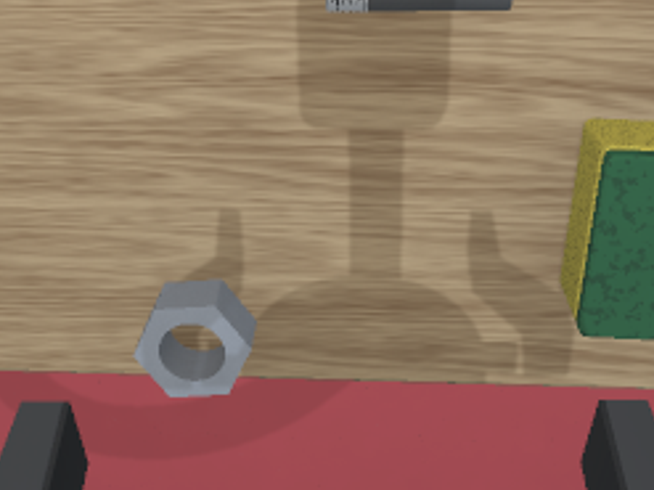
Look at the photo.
Prompt: Let me check the distance from the point at [366, 279] to the nut at pixel [197, 364]. Give it in cm. Format: JSON
Response: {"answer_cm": 6.1}

Prompt: Depth to the nut at pixel [197, 364], please. Give it in cm. Format: JSON
Response: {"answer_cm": 31.8}

Prompt: distance from camera to the point at [435, 242]? Give it in cm. Format: JSON
Response: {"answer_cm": 30.4}

